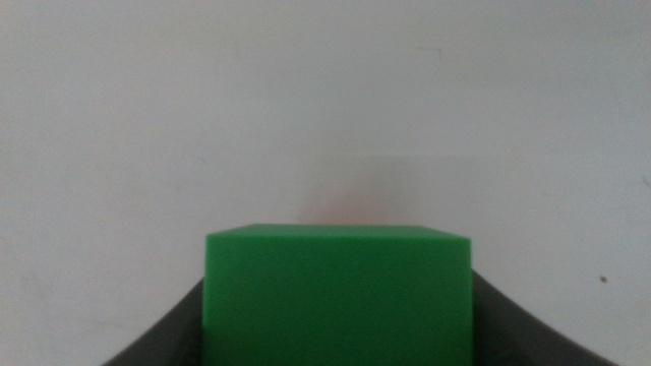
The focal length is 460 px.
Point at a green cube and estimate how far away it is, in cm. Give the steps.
Pixel: (329, 295)
Edges: (203, 295), (471, 295)
Size in pixels = 471 - 203 = 268 px
True size ≈ 5.5 cm
Distance from the camera = focal length × true size / size in pixels = 460 × 5.5 / 268 = 9.4 cm
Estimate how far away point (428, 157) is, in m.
0.25
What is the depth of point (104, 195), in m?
0.23
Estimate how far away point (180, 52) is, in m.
0.25
